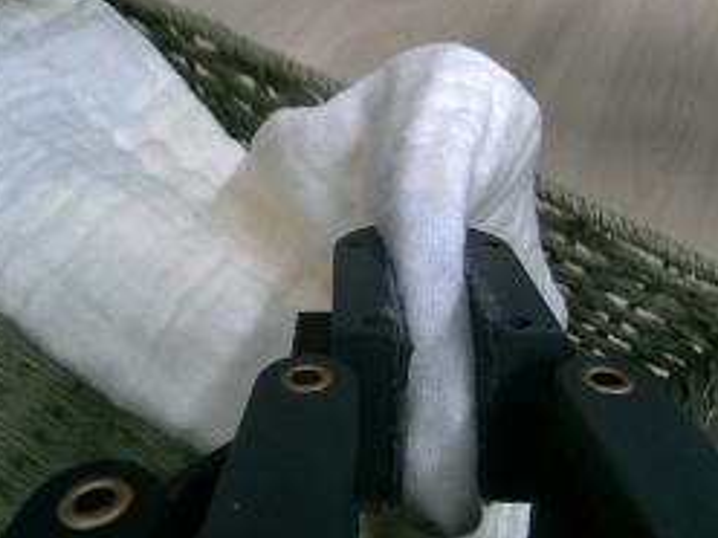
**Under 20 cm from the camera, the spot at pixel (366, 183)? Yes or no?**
yes

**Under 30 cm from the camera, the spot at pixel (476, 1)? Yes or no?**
no

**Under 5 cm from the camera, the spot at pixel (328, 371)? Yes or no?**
no

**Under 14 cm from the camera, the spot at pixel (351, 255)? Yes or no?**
yes

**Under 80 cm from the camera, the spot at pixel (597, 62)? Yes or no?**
yes

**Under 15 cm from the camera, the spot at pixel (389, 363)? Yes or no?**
yes

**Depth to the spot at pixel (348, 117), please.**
12.2 cm

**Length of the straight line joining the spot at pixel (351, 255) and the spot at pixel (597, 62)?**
35.8 cm

